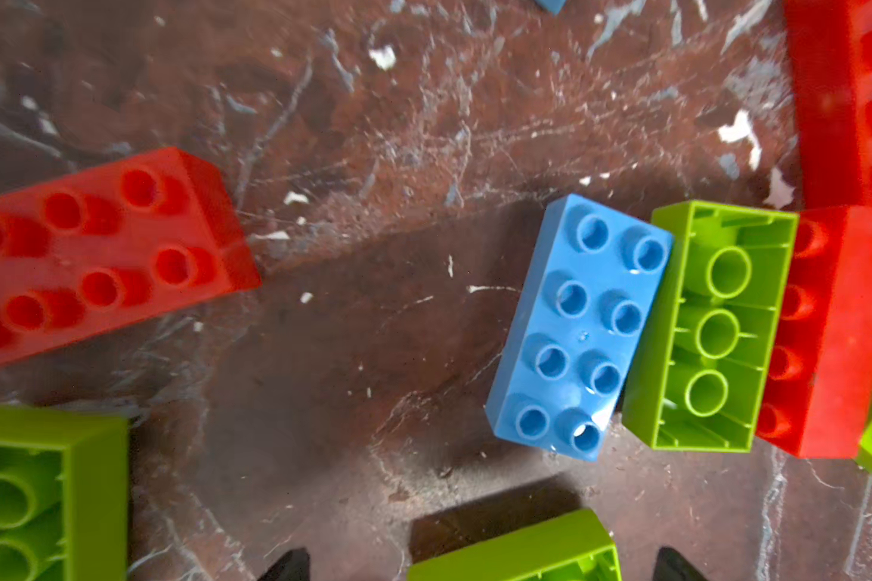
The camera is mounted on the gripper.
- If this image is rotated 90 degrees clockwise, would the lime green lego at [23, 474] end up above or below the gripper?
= above
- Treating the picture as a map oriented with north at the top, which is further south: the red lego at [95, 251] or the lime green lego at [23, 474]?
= the lime green lego
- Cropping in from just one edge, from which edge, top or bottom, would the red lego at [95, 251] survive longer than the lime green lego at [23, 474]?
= bottom
